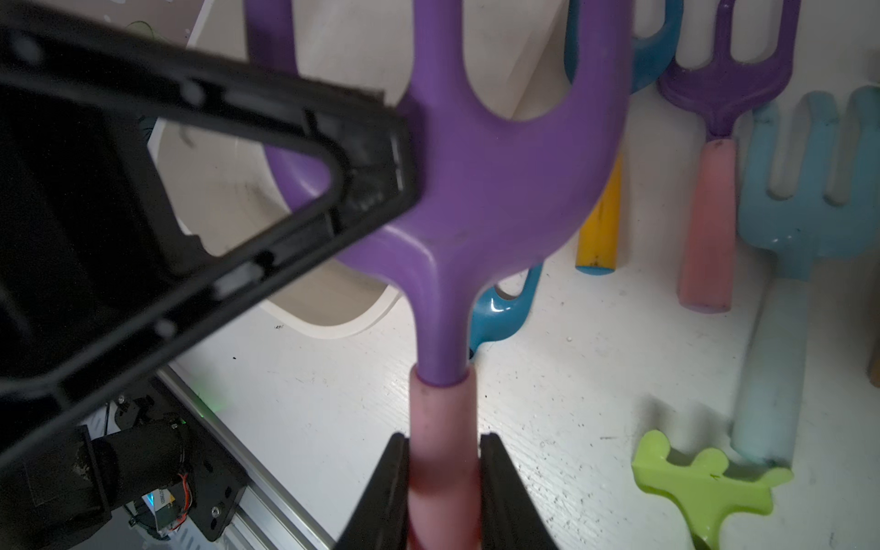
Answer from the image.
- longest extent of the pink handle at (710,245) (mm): 103
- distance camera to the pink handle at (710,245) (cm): 19.0
